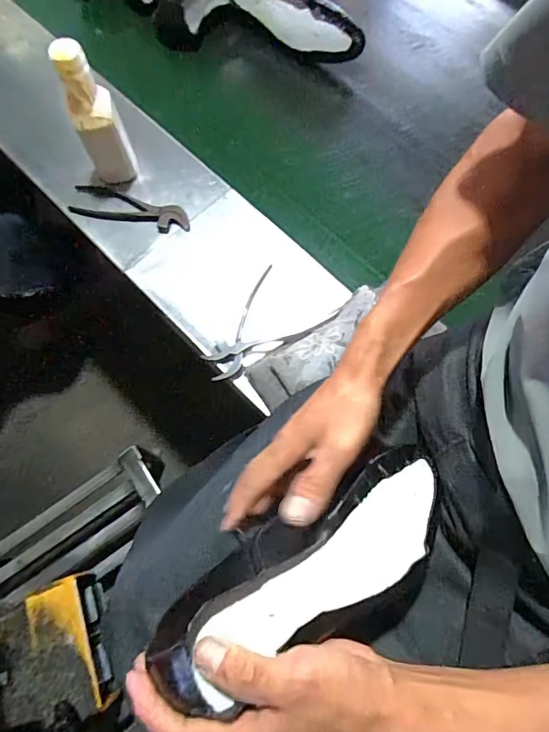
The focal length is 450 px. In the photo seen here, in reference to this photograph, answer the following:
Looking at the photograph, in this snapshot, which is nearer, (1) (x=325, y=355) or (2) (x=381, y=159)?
(1) (x=325, y=355)

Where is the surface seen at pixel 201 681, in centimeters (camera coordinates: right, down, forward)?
(-4.4, 19.1, 27.6)

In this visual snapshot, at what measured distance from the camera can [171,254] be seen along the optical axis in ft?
2.35

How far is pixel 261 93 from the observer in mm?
839

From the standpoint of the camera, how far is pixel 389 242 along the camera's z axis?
2.471ft

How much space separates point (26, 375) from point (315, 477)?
1159 millimetres

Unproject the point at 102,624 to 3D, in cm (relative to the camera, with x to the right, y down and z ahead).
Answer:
(-33.9, 51.0, 89.9)

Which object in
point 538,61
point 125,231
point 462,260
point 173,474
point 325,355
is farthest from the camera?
point 173,474

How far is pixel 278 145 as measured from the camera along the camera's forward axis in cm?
81.0

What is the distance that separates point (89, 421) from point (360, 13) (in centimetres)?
126.3

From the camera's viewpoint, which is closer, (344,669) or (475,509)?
(344,669)

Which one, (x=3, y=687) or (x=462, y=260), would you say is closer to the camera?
(x=462, y=260)

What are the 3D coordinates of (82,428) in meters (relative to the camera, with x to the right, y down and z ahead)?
(-0.594, 0.193, 1.411)

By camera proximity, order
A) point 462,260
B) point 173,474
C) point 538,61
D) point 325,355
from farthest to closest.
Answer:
1. point 173,474
2. point 325,355
3. point 462,260
4. point 538,61

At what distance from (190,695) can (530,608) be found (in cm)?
28.0

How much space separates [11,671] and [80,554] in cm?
24.7

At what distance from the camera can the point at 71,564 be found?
3.367 feet

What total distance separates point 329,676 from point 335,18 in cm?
96.2

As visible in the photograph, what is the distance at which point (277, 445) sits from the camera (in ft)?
1.24

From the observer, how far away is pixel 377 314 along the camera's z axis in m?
0.37

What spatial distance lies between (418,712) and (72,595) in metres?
0.76

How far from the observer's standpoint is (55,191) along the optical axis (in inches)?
29.91

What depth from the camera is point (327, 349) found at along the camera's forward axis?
0.59 metres
